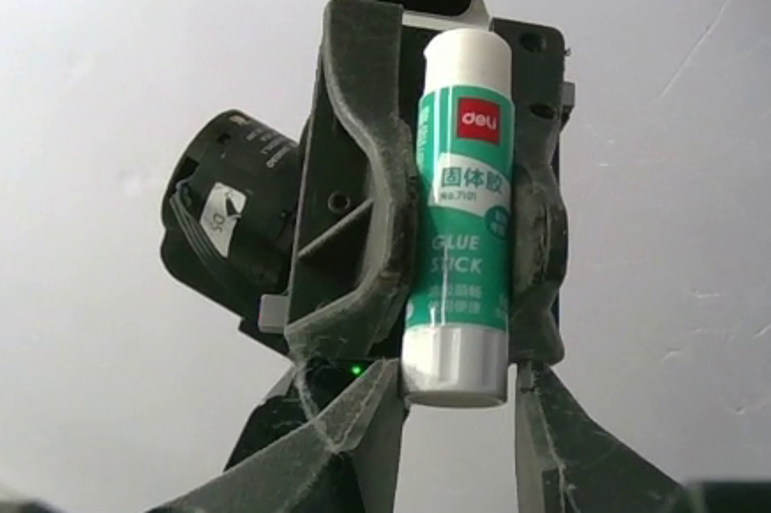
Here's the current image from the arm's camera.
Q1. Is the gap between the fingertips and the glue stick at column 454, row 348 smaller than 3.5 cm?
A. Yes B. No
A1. A.

